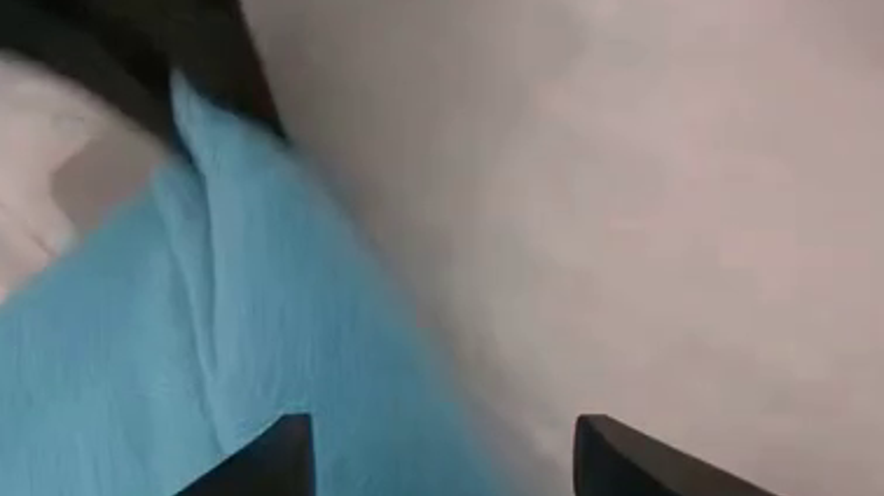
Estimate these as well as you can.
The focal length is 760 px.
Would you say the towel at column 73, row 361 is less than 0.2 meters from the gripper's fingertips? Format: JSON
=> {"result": true}
